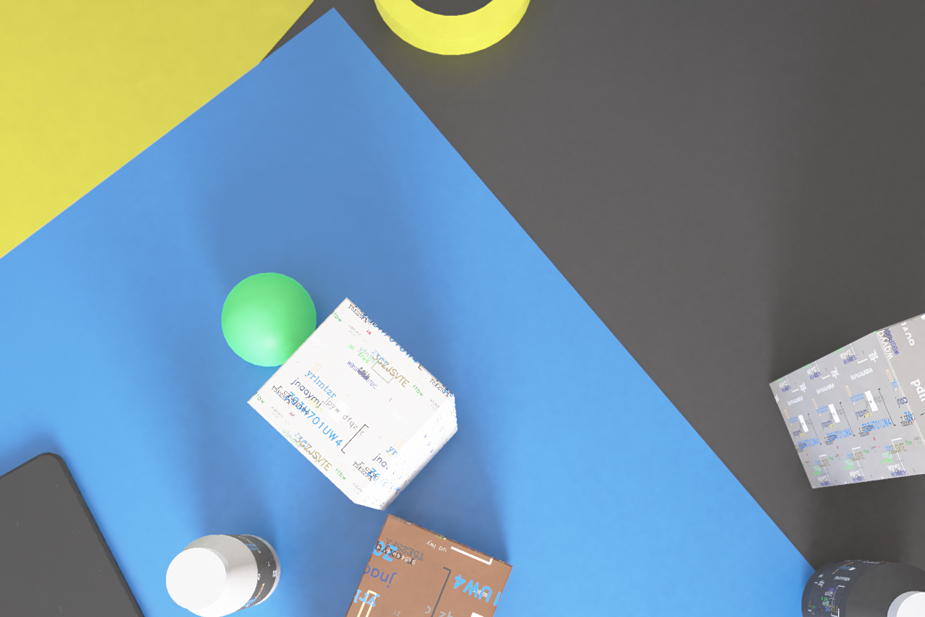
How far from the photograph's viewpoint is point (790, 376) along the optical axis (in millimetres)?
686

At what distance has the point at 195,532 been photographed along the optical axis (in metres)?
0.718

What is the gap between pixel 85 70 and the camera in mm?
1453

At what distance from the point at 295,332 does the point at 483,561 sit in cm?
17.2

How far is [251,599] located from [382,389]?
0.176 meters

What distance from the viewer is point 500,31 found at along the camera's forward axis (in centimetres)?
76.4

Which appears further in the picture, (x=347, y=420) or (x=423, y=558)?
(x=423, y=558)

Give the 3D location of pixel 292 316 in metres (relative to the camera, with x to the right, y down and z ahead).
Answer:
(-0.100, 0.005, 0.692)

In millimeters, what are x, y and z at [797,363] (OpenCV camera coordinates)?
(209, 34, 736)

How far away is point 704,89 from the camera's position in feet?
2.529

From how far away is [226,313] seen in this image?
0.697m

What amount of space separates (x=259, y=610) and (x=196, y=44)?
36.55 inches

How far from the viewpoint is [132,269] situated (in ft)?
2.459

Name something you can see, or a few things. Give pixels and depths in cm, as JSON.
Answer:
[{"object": "bottle", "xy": [223, 574], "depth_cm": 58.6}, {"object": "ball", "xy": [267, 318], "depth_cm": 68.6}]

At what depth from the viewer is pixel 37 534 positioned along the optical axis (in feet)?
2.331

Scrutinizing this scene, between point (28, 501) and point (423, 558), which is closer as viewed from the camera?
point (423, 558)

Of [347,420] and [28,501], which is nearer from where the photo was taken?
[347,420]

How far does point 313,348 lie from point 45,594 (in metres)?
0.285
